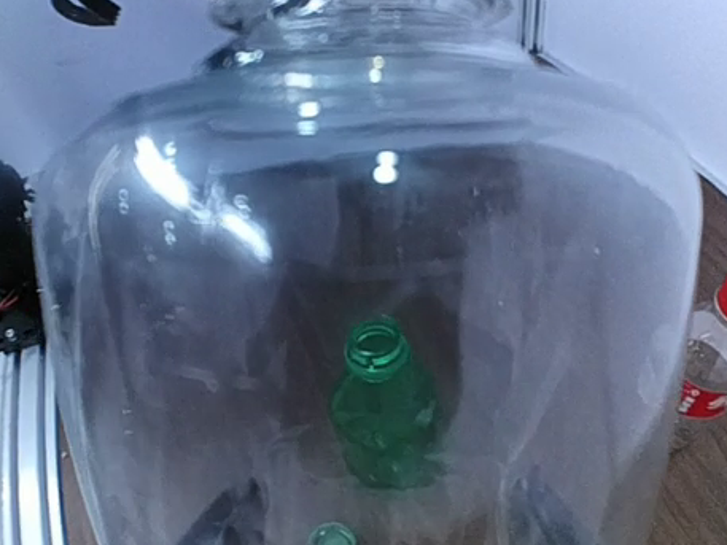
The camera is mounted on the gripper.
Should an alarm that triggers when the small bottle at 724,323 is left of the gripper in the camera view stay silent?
yes

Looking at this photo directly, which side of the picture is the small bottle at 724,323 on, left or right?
right

